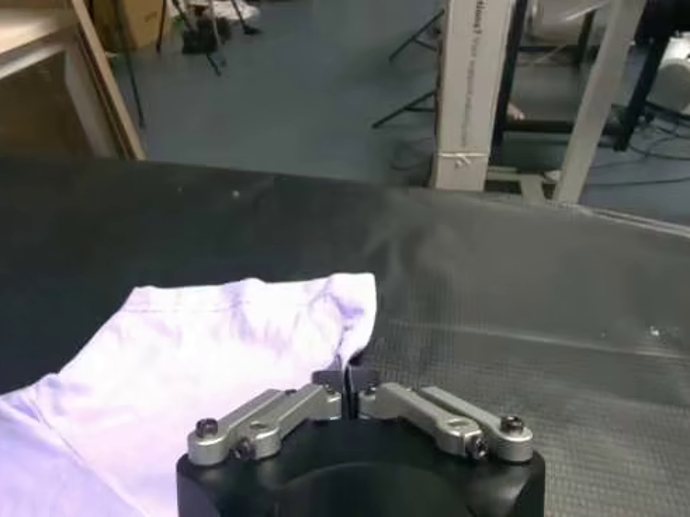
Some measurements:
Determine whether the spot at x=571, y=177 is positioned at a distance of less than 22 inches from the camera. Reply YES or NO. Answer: NO
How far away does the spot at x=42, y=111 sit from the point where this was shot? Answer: 1092 millimeters
